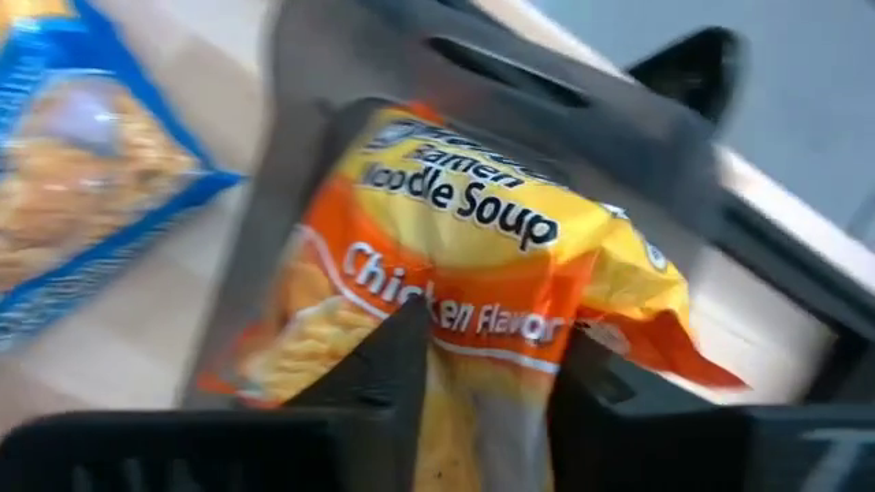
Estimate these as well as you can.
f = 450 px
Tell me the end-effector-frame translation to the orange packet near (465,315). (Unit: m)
left by 0.004 meters, up by 0.012 meters, back by 0.019 meters

